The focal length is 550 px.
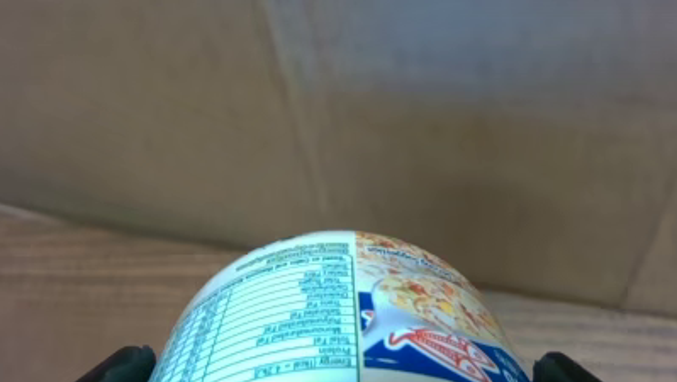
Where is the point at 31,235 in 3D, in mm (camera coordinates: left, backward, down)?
(197, -357, 28)

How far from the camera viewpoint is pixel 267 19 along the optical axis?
0.194 m

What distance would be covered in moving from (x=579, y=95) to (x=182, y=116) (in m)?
0.166

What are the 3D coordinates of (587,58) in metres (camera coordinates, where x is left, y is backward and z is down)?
(-0.078, -0.168, -0.041)

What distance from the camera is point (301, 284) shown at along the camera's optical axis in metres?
0.085

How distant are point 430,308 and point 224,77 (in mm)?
165

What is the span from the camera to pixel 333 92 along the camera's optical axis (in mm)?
212

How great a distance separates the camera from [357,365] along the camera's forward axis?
0.228 feet

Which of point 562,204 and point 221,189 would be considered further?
point 221,189

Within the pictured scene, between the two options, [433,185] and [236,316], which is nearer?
[236,316]

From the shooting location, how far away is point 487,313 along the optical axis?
95 millimetres

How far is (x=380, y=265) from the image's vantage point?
3.53 inches

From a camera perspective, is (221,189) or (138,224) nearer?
(221,189)

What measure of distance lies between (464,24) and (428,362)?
5.05 inches

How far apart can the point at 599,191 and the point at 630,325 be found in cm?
8.7

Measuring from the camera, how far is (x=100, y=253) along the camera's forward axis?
337mm

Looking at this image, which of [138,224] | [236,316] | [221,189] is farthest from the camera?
[138,224]

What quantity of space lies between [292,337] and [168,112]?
19.7 centimetres

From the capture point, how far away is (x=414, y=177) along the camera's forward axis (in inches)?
9.25

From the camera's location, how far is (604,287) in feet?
0.827

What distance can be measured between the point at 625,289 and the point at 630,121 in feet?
0.336

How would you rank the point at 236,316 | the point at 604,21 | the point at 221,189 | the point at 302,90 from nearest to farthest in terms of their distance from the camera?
the point at 236,316, the point at 604,21, the point at 302,90, the point at 221,189

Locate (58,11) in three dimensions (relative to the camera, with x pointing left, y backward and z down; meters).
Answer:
(0.113, -0.222, -0.073)
